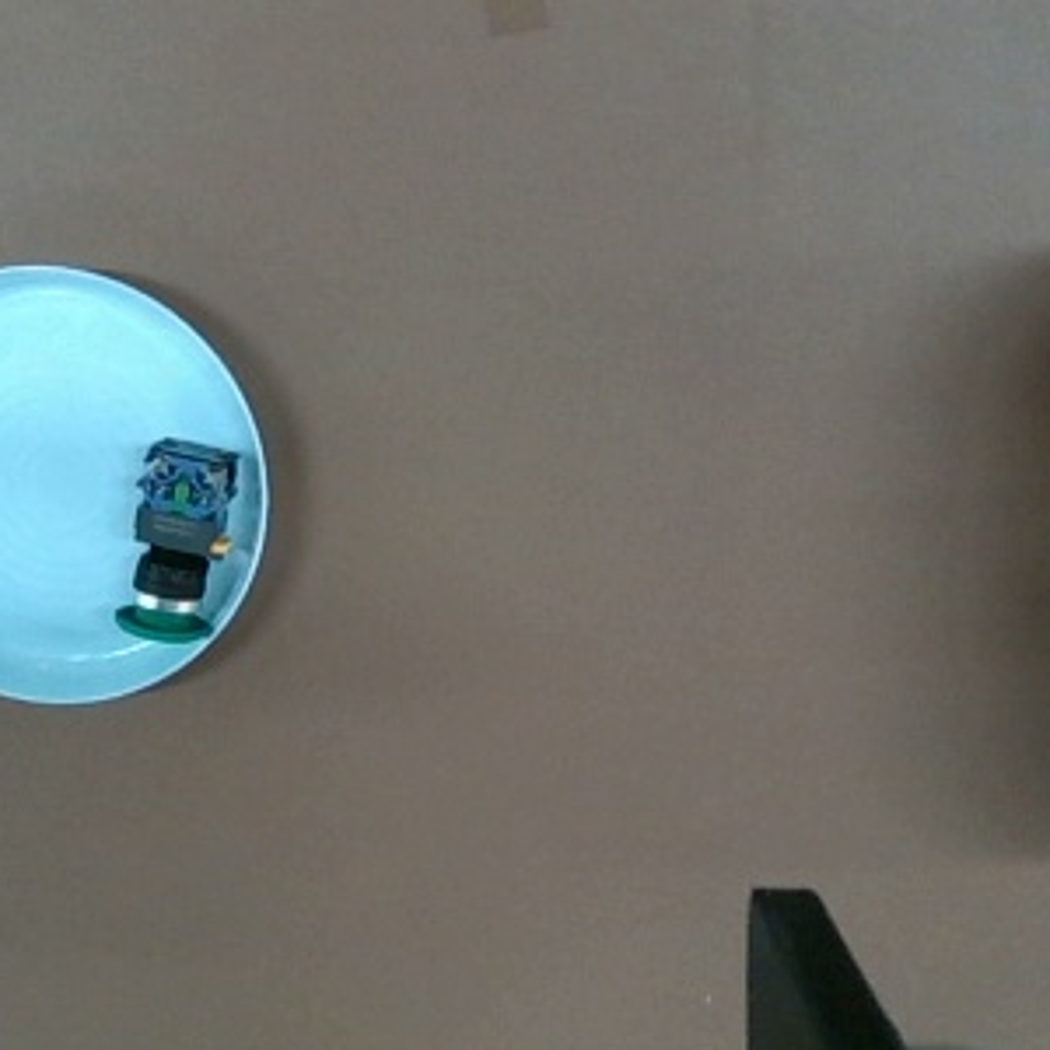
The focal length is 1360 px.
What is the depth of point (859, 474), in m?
0.55
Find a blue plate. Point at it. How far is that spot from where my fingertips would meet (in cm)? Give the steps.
Where the fingertips would meet: at (356, 920), depth ≈ 16.4 cm
Blue plate: at (15, 393), depth ≈ 57.0 cm
Forward = object depth − fingertip depth = 57.0 − 16.4 = 40.6 cm
Right of the fingertips ≈ -16.9 cm
Down from the fingertips ≈ -6.8 cm
Total distance = √(forward² + right² + down²) = √(40.6² + (-16.9)² + (-6.8)²) = 44.5 cm
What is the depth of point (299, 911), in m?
0.60
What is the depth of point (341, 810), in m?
0.59
